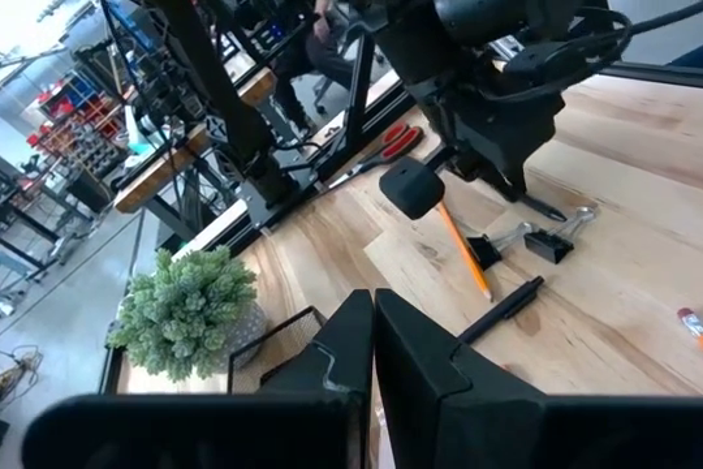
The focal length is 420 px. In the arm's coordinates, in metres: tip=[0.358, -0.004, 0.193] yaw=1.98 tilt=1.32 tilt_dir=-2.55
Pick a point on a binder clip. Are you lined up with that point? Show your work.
Binder clip: at (487, 248)
Going straight down, the gripper lands: below the picture
Offset right in the picture ≈ 0.007 m
Offset up in the picture ≈ 0.218 m
Picture right, in the arm's axes = (cos(yaw), sin(yaw)) = (cos(1.98), sin(1.98)) = (-0.398, 0.917)
Picture up, in the arm's axes = (-sin(yaw), cos(yaw)) = (-0.917, -0.398)
Move = offset right * picture right + offset up * picture up = 0.007 * (-0.398, 0.917) + 0.218 * (-0.917, -0.398) = (-0.203, -0.080) m
Target = tip + move = (0.358, -0.004) + (-0.203, -0.080) = (0.155, -0.084) m
Distance to move = sqrt((-0.203)^2 + (-0.080)^2) = 0.218 m
Lined up (within 0.02 m)? 0.218 >= 0.02, so no
